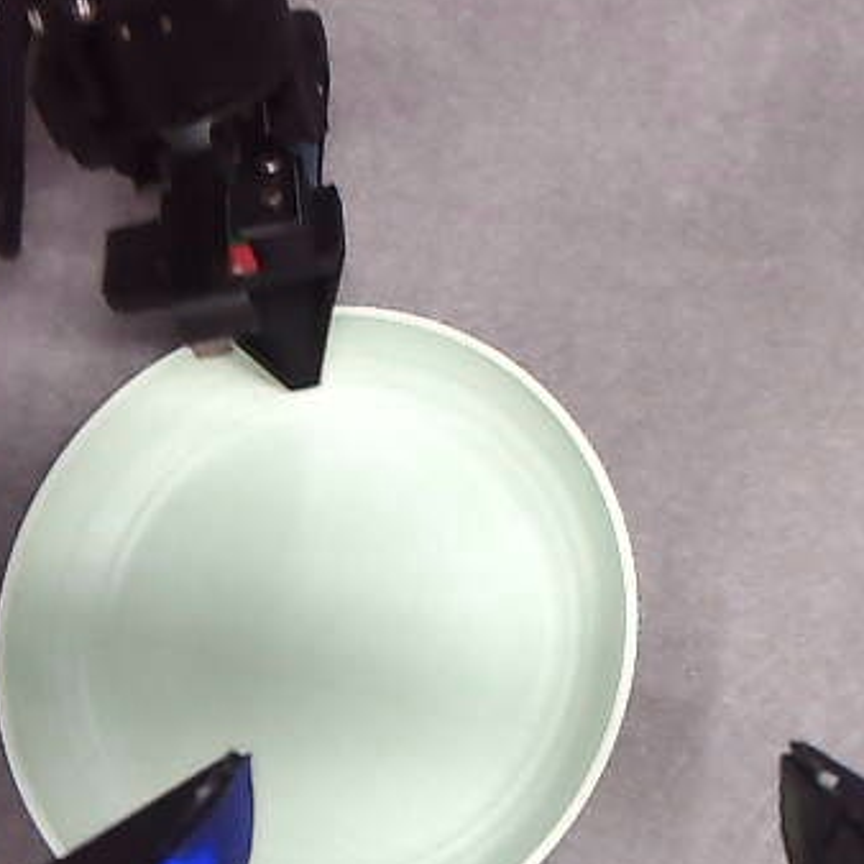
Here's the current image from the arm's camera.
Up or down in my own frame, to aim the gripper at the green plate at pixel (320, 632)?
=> It's down.
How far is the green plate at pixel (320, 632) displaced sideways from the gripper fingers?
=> That's 6.2 centimeters to the left.
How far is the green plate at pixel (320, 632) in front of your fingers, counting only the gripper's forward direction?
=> Still 22.0 centimeters.
